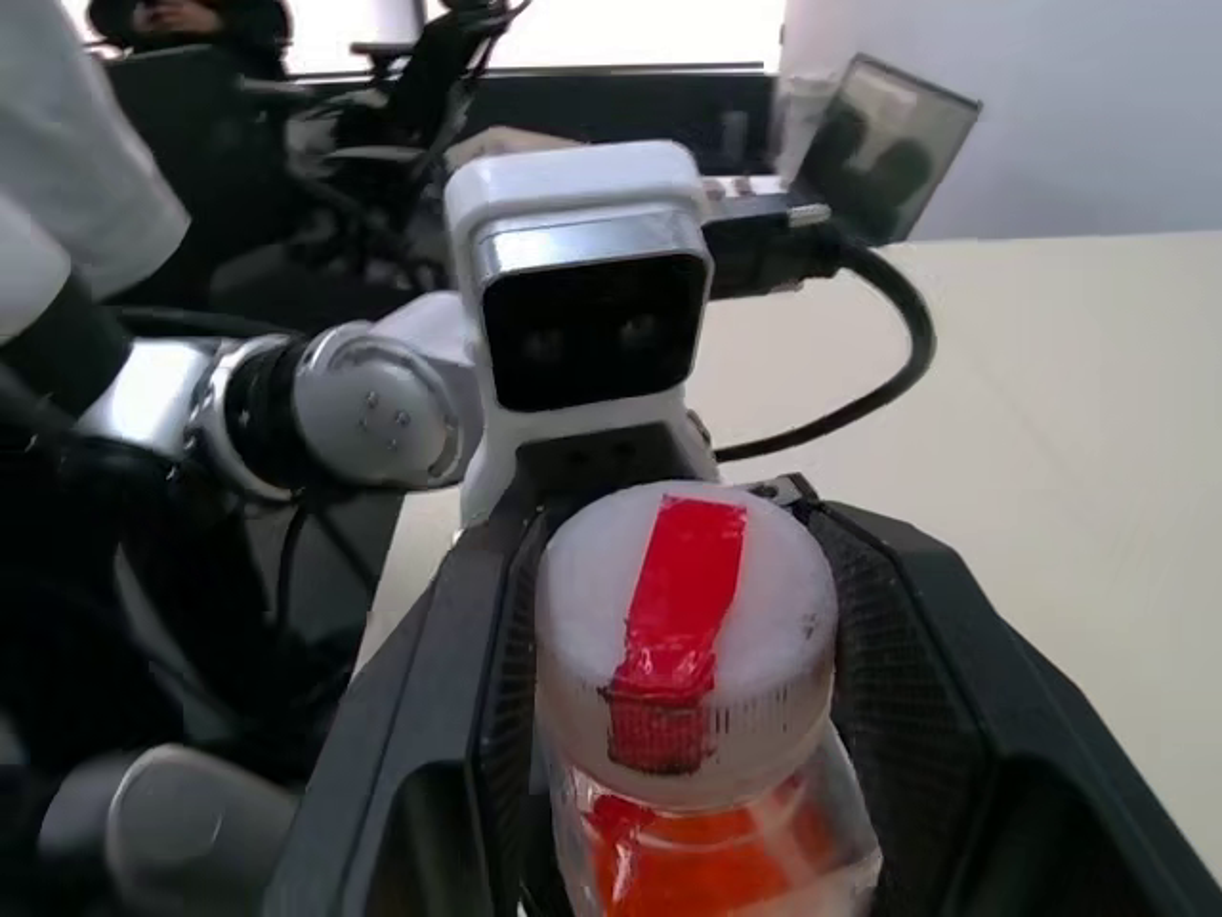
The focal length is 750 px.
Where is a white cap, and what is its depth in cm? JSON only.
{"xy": [753, 717], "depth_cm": 7.8}
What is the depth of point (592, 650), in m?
0.080
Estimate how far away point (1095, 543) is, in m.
0.389
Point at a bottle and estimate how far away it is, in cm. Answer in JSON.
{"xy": [707, 797], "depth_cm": 8.4}
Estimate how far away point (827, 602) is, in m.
0.083
